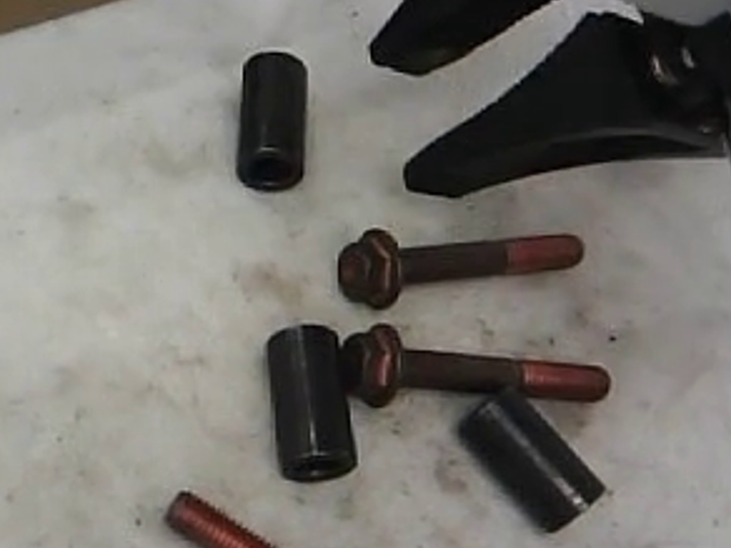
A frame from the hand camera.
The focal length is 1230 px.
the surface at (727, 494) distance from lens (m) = 0.33
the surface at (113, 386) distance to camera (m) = 0.28
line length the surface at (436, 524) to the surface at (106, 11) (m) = 0.16
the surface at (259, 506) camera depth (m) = 0.28
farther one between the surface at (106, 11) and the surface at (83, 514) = surface at (106, 11)
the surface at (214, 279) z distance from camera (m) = 0.30
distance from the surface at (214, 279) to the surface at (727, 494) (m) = 0.14
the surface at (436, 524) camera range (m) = 0.29
